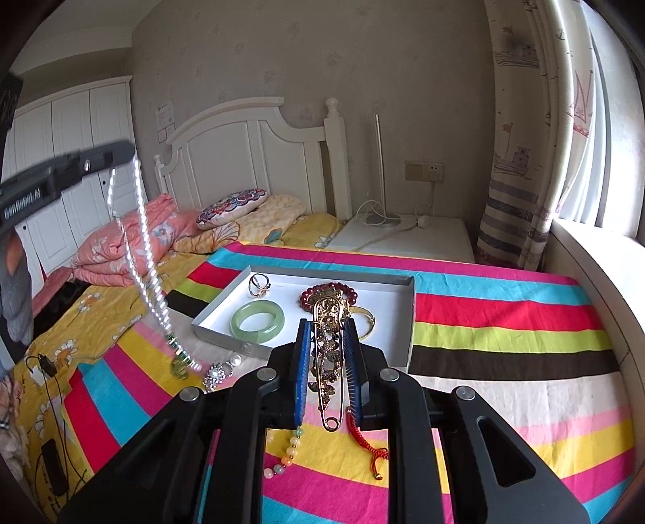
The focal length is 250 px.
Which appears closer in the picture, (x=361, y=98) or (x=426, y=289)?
(x=426, y=289)

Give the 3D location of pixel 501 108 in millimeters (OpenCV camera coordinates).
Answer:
(567, -507, 521)

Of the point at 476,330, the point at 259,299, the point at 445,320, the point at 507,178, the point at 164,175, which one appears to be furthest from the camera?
the point at 164,175

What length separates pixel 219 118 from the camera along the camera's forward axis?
1146mm

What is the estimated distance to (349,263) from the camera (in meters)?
0.47

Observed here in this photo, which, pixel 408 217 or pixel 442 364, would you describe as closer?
pixel 442 364

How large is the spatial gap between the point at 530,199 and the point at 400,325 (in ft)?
2.09

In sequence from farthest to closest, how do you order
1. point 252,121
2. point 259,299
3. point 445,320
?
point 252,121
point 259,299
point 445,320

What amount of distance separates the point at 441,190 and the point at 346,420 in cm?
103.2

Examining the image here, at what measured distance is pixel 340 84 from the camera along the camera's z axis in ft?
2.94

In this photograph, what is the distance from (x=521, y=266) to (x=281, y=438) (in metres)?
0.67

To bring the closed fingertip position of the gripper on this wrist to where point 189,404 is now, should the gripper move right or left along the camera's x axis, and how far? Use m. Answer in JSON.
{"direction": "left", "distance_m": 0.040}

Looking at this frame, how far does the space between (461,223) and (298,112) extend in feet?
2.99

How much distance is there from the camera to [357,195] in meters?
1.14

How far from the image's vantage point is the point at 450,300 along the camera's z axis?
34.1 cm

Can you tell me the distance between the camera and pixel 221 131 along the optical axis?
3.909 ft

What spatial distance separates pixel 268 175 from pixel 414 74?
88.5cm

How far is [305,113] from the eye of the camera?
3.365 ft

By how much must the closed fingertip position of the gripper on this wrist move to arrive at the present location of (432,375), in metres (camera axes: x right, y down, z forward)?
(0.118, 0.083, 0.108)

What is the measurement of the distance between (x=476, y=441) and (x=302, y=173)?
4.033ft

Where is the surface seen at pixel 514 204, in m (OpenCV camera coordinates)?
(0.587, -0.192, 0.585)

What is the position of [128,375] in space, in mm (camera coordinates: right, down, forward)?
(-295, 163, 261)

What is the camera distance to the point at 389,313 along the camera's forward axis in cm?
33.4

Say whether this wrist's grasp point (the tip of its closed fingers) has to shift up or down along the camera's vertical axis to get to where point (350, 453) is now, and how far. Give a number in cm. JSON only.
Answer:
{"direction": "down", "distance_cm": 13.1}

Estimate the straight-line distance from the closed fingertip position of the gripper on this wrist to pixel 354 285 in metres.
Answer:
0.26

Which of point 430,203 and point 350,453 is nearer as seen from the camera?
point 350,453

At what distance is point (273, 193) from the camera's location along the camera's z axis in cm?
127.1
